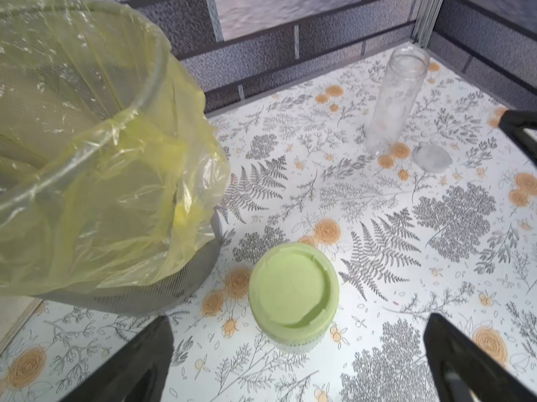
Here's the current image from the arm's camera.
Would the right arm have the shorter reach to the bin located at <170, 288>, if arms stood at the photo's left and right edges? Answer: no
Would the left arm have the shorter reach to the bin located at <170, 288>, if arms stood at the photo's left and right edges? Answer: yes
